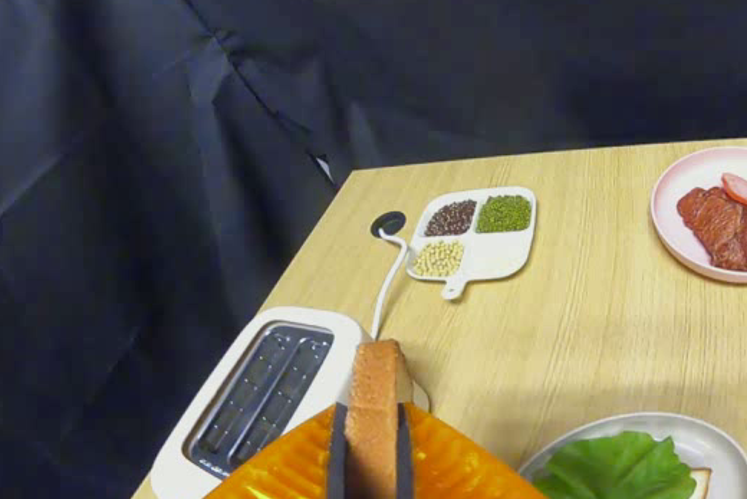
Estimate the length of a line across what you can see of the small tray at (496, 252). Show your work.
Actual size ≈ 14.9 cm
Edge pixels: (411, 249), (531, 239)
Size in the image = sqrt((531 - 411)^2 + (249 - 239)^2) = 120 px
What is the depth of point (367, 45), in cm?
78.6
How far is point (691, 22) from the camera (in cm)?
46.1
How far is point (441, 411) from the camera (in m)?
0.401
